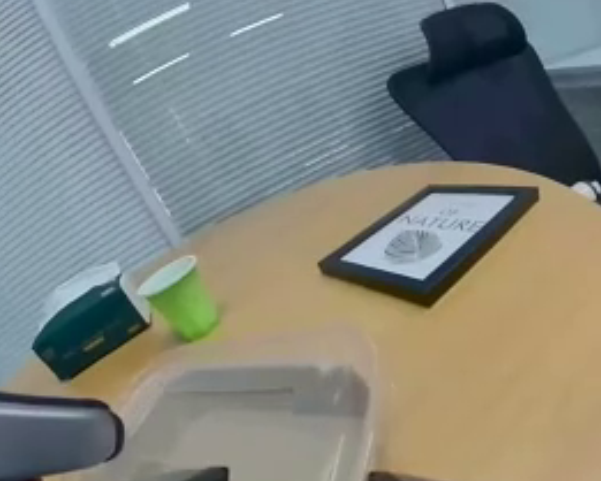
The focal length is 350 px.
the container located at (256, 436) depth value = 18.2 centimetres
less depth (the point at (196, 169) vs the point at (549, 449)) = The point at (549, 449)
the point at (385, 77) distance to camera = 99.8 centimetres
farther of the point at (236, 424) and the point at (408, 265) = The point at (408, 265)
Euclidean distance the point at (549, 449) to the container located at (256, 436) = 15.7 centimetres
